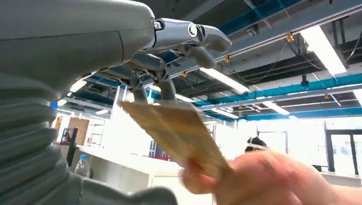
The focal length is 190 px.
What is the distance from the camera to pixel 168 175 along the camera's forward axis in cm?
40.0
